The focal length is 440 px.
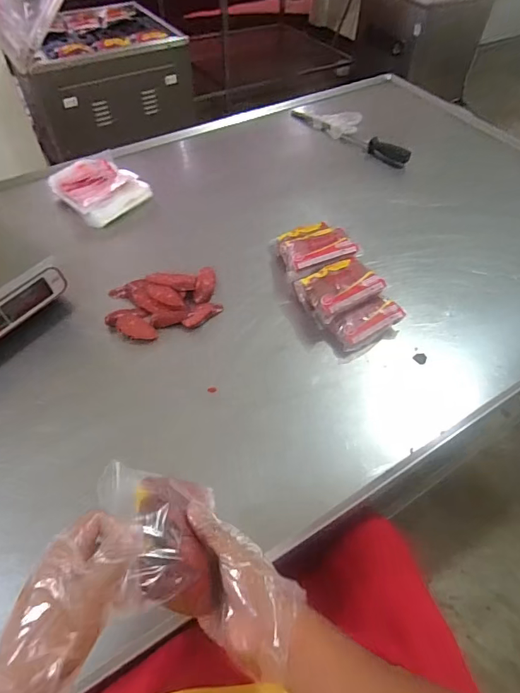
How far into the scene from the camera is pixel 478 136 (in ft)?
3.858

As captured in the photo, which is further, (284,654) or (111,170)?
(111,170)

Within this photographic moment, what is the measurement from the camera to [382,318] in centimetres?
79.9

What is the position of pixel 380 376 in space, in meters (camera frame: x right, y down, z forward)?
(0.212, 0.053, 0.771)

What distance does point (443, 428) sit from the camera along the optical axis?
70.4cm

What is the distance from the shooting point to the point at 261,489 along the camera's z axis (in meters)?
0.676

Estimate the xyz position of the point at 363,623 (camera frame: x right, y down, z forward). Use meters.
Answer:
(0.126, 0.335, 0.529)

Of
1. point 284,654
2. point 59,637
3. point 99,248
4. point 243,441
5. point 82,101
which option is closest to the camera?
point 59,637

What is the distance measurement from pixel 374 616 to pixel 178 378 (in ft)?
1.548

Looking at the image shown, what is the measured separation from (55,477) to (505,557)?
134.5 cm

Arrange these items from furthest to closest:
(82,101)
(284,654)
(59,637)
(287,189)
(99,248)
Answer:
(82,101), (287,189), (99,248), (284,654), (59,637)

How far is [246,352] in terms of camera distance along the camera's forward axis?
81.2 centimetres

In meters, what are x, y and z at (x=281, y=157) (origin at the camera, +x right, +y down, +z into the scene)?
(0.068, -0.588, 1.361)

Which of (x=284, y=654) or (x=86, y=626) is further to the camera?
(x=284, y=654)

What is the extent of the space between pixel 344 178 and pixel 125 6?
143.8 centimetres

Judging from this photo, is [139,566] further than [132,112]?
No

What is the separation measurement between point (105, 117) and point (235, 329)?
56.89 inches

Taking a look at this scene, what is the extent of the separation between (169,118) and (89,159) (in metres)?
1.002

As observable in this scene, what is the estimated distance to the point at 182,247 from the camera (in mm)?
1079

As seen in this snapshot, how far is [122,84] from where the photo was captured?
1748 mm

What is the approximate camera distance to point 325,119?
126.2 cm

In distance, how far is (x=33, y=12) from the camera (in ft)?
5.152

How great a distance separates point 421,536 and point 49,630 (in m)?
1.331
